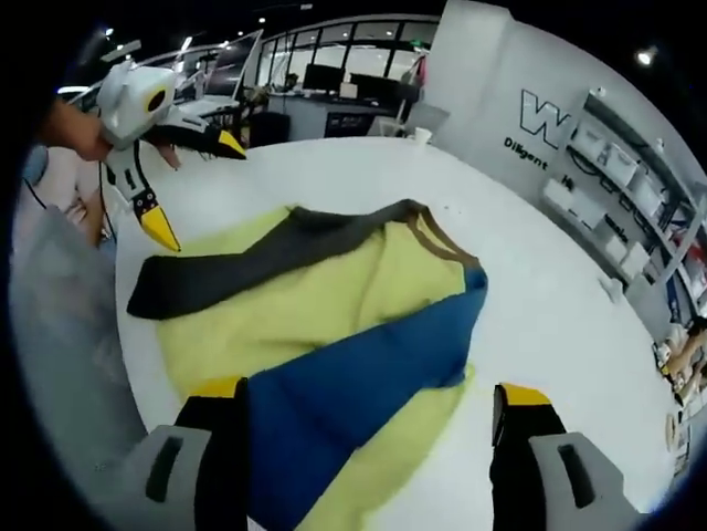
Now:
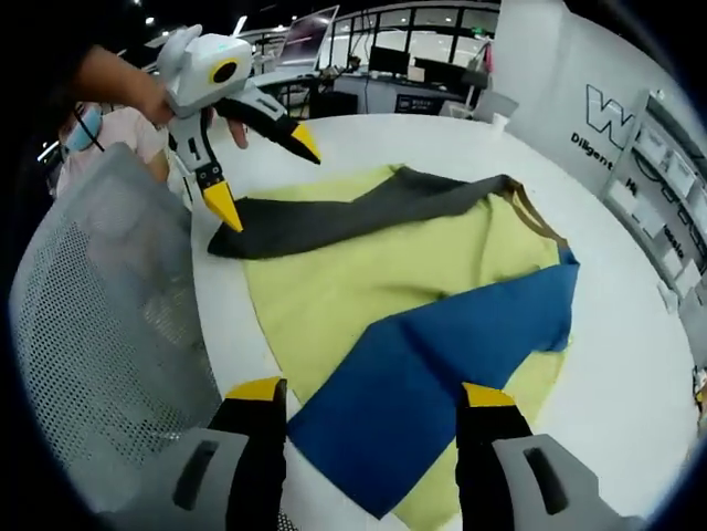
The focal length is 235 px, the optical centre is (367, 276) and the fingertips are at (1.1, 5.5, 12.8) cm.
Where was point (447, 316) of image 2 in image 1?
[320, 367]
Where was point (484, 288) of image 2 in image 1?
[363, 333]
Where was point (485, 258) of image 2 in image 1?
[369, 298]
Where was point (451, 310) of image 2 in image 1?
[324, 360]
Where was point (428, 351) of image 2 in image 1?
[301, 404]
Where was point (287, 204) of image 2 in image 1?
[189, 260]
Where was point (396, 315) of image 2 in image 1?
[270, 371]
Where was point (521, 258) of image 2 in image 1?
[416, 290]
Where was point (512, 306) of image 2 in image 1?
[390, 350]
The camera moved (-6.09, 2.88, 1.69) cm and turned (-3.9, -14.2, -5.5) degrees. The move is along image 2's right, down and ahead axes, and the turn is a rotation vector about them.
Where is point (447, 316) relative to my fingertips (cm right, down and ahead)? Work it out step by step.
Same point in image 1: (320, 367)
Lens distortion: too large to triangulate
Depth ≈ 16.5 cm
Right of the camera ≈ 6.0 cm
Down from the camera ≈ 3.0 cm
Offset = (right, down, depth) − fingertips = (6.0, 3.0, 16.5) − (1.1, 5.5, 12.8) = (4.9, -2.5, 3.7) cm
Between the fingers? no
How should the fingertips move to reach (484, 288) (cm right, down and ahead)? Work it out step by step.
Same point in image 1: (363, 333)
Lens distortion: too large to triangulate
Depth ≈ 18.3 cm
Right of the camera ≈ 10.0 cm
Down from the camera ≈ 1.0 cm
Offset = (right, down, depth) − fingertips = (10.0, 1.0, 18.3) − (1.1, 5.5, 12.8) = (8.9, -4.5, 5.5) cm
Between the fingers? no
